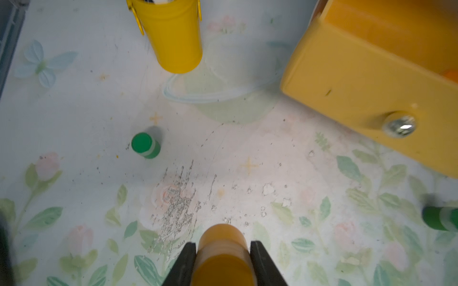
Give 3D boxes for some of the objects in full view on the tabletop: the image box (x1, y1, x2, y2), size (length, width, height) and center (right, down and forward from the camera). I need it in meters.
green cylinder: [131, 132, 161, 159]; [0.033, 0.030, 0.035]; [-0.130, 0.007, 0.254] m

